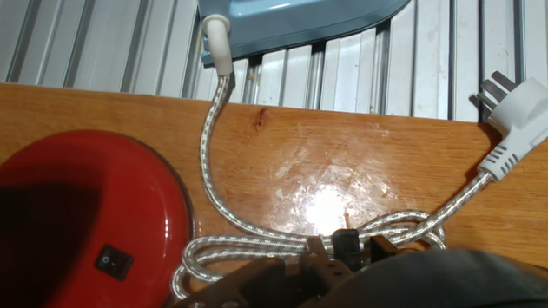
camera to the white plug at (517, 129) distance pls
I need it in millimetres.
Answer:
The white plug at (517, 129) sits about 233 mm away.
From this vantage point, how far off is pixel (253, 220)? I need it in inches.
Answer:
Its depth is about 10.2 in.
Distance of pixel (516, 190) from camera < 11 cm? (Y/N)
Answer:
N
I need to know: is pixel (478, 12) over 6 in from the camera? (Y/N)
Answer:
Y
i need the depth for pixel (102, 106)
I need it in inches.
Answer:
That's 11.2 in.
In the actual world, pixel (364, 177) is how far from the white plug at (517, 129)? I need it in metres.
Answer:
approx 0.094 m
